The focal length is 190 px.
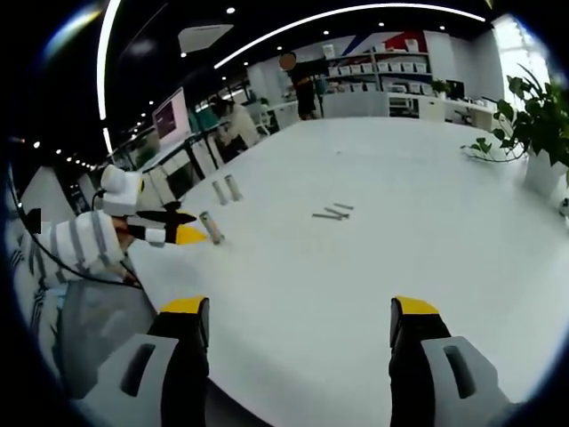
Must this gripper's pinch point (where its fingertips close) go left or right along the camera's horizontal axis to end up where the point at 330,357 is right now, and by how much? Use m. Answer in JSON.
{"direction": "right", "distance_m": 0.032}

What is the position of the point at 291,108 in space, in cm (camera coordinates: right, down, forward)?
(-5.5, -201.5, 310.5)

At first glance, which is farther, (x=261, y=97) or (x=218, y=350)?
(x=261, y=97)

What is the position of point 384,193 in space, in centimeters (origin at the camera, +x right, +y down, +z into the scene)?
(17.2, -4.5, 32.7)

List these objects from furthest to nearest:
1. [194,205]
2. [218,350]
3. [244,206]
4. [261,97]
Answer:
[261,97], [194,205], [244,206], [218,350]

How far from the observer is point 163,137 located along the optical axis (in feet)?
2.503

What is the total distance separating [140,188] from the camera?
215 millimetres

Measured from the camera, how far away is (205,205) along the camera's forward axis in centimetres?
48.8

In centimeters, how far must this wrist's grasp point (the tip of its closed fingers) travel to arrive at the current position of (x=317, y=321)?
8.1

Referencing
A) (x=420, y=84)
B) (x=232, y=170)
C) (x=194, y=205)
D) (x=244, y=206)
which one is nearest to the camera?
(x=244, y=206)

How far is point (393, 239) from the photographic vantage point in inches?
9.50

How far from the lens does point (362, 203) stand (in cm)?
32.2

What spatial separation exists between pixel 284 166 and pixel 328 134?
320mm

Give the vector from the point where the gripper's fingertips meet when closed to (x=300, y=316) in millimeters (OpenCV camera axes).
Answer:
(4, 51, 67)

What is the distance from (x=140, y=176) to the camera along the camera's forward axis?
21.4cm

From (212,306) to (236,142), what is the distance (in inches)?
94.79

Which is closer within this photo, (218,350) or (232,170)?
(218,350)

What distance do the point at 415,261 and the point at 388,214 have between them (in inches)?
3.93

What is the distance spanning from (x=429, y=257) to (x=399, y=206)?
0.116 metres

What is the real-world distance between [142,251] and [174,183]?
192.4 centimetres

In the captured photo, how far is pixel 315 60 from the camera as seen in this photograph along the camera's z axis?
110.85 inches

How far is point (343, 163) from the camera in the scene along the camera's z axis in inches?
18.51

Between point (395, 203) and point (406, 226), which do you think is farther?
point (395, 203)

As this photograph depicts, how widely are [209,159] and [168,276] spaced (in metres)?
2.016

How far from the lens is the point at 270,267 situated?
0.262 metres

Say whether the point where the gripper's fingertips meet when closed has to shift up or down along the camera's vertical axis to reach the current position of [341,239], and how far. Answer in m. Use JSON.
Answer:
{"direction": "up", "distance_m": 0.028}

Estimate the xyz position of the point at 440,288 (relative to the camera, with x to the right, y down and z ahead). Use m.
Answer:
(0.173, 0.085, 0.160)
